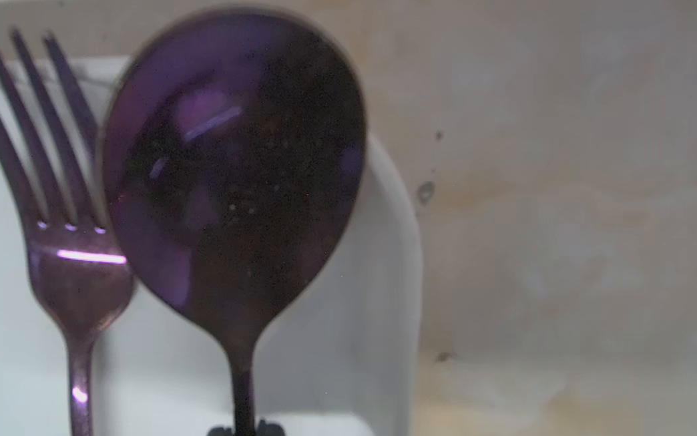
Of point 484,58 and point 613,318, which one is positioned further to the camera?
point 613,318

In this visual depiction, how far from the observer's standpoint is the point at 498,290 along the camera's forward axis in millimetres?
98

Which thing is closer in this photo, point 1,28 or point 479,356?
point 1,28

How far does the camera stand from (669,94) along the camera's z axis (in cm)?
8.5

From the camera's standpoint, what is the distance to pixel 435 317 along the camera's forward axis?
100 mm

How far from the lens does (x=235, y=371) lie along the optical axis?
84 mm

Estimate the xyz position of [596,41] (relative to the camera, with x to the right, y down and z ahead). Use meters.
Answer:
(0.039, -0.027, 0.080)

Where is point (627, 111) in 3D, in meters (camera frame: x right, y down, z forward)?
(0.045, -0.017, 0.085)

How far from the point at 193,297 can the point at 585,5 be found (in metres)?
0.078

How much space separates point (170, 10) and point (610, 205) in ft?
0.277

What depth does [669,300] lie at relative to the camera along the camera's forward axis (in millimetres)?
102

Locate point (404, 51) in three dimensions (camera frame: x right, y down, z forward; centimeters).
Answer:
(0.9, -2.6, 7.7)

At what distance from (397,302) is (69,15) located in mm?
81

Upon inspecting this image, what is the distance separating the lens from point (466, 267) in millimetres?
95

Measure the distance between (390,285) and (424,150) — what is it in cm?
2.7

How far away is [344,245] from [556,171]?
0.129ft

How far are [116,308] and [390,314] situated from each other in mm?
57

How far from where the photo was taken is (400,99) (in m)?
0.080

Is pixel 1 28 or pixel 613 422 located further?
pixel 613 422

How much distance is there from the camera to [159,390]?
0.336 feet

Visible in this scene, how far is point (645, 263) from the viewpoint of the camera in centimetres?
9.8
